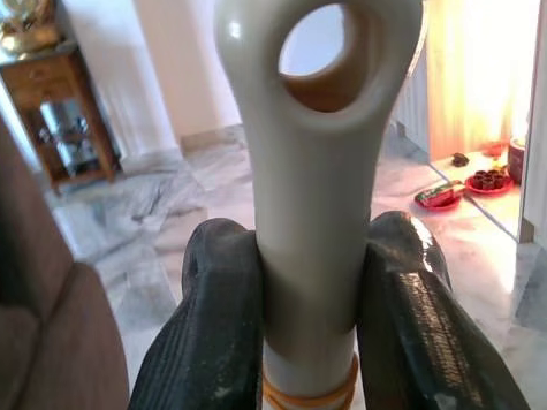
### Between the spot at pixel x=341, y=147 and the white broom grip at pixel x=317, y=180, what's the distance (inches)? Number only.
0.2

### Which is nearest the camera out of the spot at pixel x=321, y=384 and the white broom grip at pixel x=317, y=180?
white broom grip at pixel x=317, y=180

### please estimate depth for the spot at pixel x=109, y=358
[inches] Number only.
32.4

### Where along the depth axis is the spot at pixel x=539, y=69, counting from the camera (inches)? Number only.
42.5

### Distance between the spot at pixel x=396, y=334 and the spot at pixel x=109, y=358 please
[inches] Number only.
33.8

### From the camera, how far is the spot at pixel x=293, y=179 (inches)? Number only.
2.8

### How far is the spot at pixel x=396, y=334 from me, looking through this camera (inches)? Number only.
2.5

